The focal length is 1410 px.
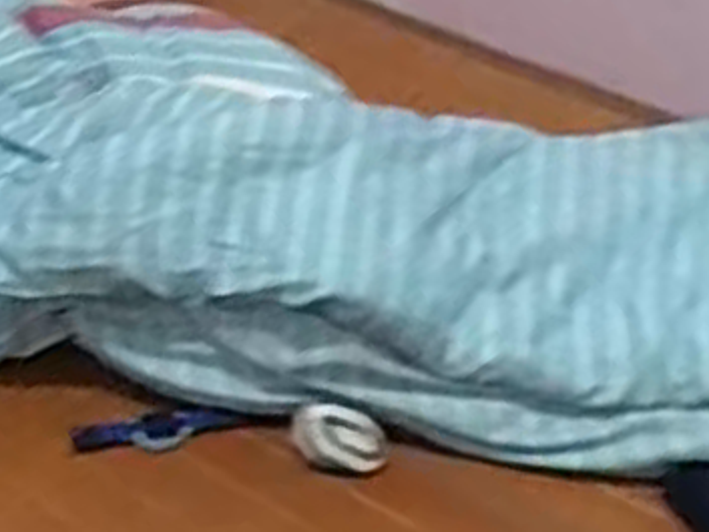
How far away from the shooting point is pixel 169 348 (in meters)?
1.385

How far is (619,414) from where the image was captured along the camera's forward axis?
138.0cm

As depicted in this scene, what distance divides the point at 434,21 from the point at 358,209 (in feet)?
3.647

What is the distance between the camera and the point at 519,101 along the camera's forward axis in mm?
2178

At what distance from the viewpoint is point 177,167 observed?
1.336 meters

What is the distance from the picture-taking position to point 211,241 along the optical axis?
4.360 feet

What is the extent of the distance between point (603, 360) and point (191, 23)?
593 millimetres

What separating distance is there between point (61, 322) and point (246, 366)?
20.2cm

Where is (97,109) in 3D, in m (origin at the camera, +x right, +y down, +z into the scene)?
(-0.268, -0.163, 1.450)

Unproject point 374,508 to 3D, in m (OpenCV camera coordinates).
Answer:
(0.018, 0.233, 1.358)

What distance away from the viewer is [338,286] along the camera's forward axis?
51.29 inches

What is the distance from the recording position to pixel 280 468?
1.378 meters

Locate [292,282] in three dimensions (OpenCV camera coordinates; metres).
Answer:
(-0.058, 0.015, 1.304)

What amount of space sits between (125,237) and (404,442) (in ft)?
1.125

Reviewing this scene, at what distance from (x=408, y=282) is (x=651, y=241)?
284 millimetres

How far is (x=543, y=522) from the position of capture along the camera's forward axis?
136.4cm

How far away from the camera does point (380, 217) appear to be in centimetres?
134.8

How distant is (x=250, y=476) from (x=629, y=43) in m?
1.158
